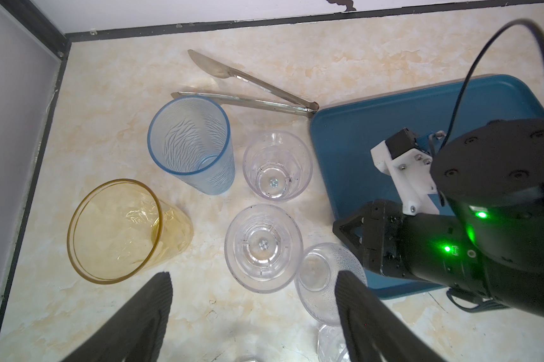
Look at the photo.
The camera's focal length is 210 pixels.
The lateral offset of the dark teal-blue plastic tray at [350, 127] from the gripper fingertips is 0.17 meters to the right.
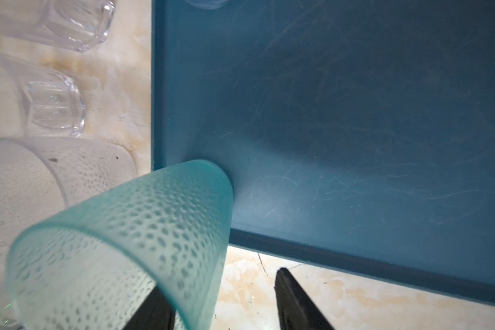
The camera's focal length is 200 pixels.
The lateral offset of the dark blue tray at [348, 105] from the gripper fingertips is 0.08 meters to the right.
